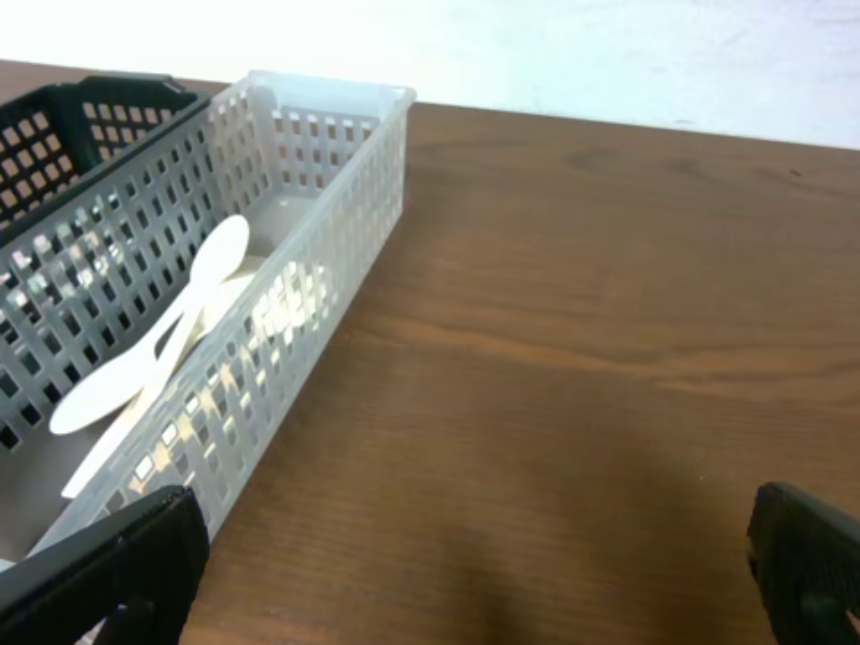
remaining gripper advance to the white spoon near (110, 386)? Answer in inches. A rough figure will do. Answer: Roughly 7 in.
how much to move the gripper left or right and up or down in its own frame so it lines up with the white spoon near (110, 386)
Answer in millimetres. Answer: Go 177 mm left and 77 mm down.
